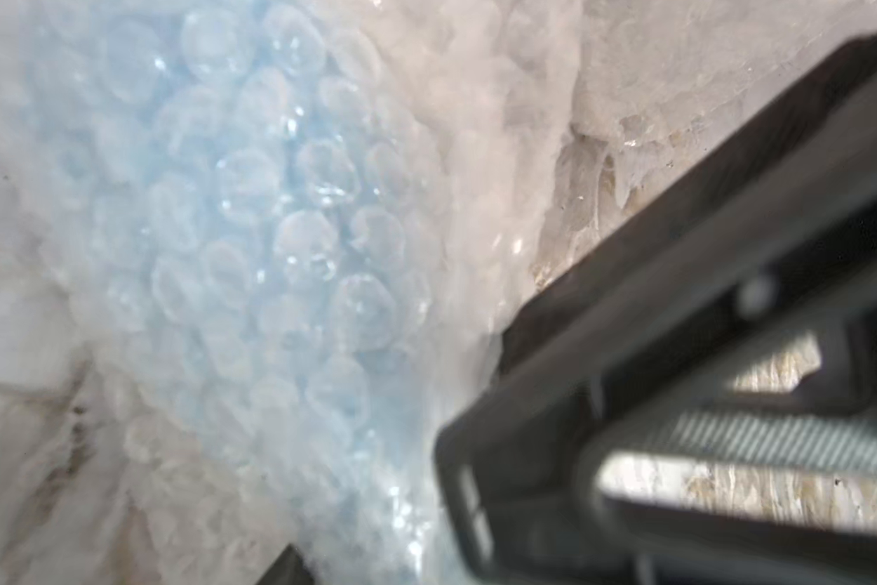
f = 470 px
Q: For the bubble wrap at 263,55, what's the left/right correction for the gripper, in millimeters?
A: Approximately 27 millimeters to the left.
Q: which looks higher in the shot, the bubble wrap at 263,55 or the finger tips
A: The bubble wrap at 263,55 is higher in the shot.
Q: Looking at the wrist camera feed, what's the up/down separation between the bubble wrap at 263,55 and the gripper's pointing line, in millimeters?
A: Roughly 85 millimeters up.
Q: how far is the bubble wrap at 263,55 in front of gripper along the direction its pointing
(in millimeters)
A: Roughly 8 millimeters ahead of the tips.
